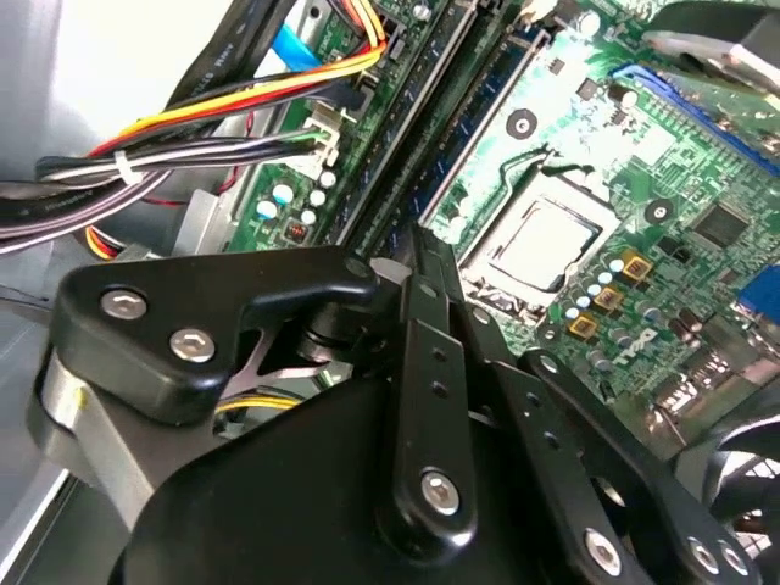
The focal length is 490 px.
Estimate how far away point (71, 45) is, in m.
0.179
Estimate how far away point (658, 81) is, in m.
0.162
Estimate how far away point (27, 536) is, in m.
0.289
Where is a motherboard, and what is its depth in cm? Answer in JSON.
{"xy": [594, 171], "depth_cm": 19.3}
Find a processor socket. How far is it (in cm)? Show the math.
Position in the image: (553, 224)
Edges: (498, 288), (583, 190)
Size in the image = √((583 - 498)² + (288 - 190)²) = 130 px
Real size ≈ 5.4 cm
Distance = focal length · real size / size in the image = 490 · 5.4 / 130 = 20.4 cm
